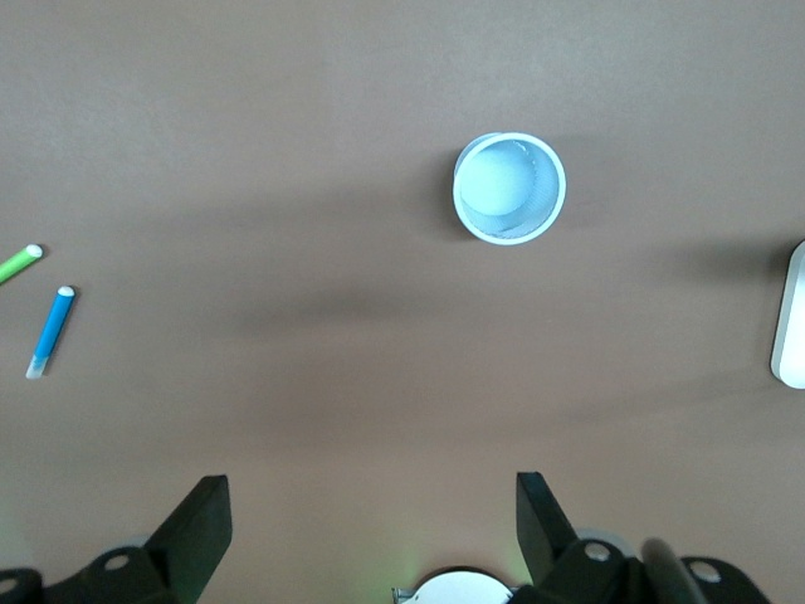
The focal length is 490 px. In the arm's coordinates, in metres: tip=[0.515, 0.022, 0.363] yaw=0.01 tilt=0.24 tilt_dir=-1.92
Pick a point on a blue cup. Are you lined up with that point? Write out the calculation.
Blue cup: at (510, 185)
Going straight down, the gripper lands at: (420, 245)
Error right in the picture ≈ 0.089 m
Error up in the picture ≈ 0.061 m
Picture right, in the arm's axes = (cos(yaw), sin(yaw)) = (cos(0.01), sin(0.01)) = (1.000, 0.010)
Picture up, in the arm's axes = (-sin(yaw), cos(yaw)) = (-0.010, 1.000)
Move = error right * picture right + error up * picture up = 0.089 * (1.000, 0.010) + 0.061 * (-0.010, 1.000) = (0.088, 0.062) m
New position = tip + move = (0.515, 0.022) + (0.088, 0.062) = (0.603, 0.084) m
Distance to move = sqrt(0.088^2 + 0.062^2) = 0.108 m
Lined up (within 0.02 m)? 0.108 >= 0.02, so no
